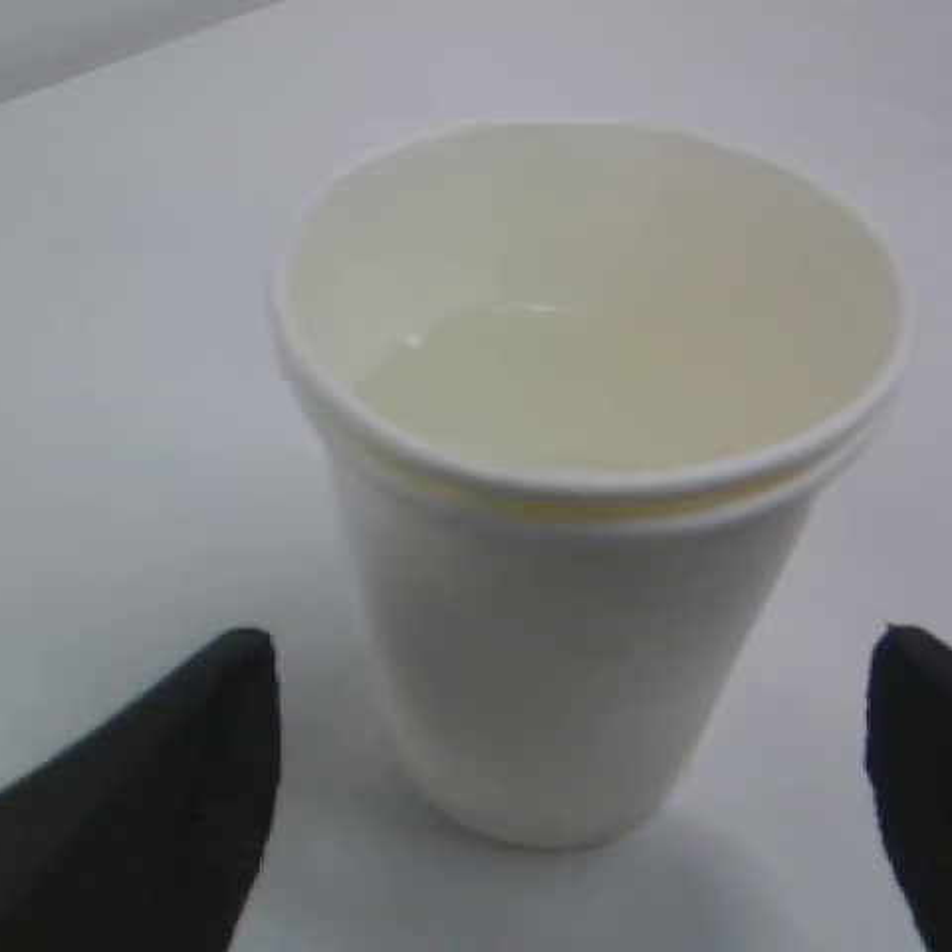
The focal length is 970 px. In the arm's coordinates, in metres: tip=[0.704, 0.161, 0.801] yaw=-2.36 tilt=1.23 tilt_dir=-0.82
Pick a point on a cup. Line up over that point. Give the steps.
Cup: at (562, 615)
Where the gripper would land: (573, 700)
Gap right in the image ≈ -0.004 m
Gap up in the image ≈ -0.005 m (measured in the arm's xy plane; from this camera angle, the point appears above the landing spot)
Image right, in the arm's axes = (cos(yaw), sin(yaw)) = (cos(-2.36), sin(-2.36)) = (-0.710, -0.704)
Image up, in the arm's axes = (-sin(yaw), cos(yaw)) = (0.704, -0.710)
Move = gap right * image right + gap up * image up = -0.004 * (-0.710, -0.704) + (-0.005) * (0.704, -0.710) = (-0.001, 0.006) m
Goal = tip + move = (0.704, 0.161) + (-0.001, 0.006) = (0.703, 0.167) m
Length of the move = sqrt((-0.001)^2 + 0.006^2) = 0.006 m
Lined up before moving (within 0.02 m)? 0.006 < 0.02, so yes
